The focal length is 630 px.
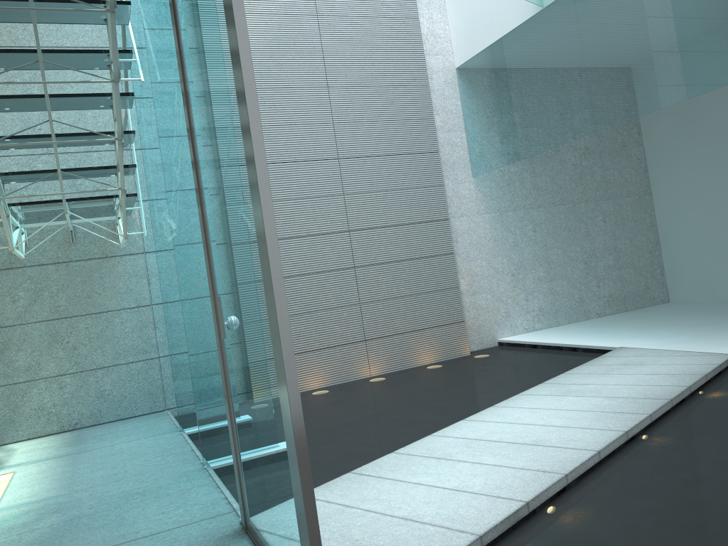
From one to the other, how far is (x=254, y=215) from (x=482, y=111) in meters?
4.66

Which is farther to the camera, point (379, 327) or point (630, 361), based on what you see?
point (379, 327)

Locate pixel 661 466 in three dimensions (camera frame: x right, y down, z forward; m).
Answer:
(1.10, 0.80, 2.33)

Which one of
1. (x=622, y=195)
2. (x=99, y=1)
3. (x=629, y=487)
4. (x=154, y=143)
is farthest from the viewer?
(x=622, y=195)

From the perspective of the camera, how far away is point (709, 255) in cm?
643

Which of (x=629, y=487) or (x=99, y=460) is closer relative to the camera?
(x=629, y=487)

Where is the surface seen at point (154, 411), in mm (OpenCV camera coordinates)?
(-1581, 1209, 4757)

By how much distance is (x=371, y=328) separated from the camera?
5.32 metres

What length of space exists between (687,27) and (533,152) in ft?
5.29

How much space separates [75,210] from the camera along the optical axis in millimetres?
4193

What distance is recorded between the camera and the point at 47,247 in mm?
4577

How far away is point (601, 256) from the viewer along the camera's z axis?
6.62 meters

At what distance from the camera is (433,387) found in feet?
14.7

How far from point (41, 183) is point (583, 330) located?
15.4ft

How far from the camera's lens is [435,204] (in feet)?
18.6

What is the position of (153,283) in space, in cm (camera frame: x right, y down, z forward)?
(-147, 22, 440)

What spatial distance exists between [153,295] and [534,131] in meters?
3.25

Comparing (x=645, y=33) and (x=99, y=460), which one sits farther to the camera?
(x=645, y=33)

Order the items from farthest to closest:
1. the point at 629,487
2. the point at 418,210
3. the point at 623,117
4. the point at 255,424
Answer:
1. the point at 418,210
2. the point at 623,117
3. the point at 629,487
4. the point at 255,424

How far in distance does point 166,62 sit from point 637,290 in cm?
575

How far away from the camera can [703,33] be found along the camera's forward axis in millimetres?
3722

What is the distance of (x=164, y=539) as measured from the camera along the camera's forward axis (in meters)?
2.18

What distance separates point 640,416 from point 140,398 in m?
3.51
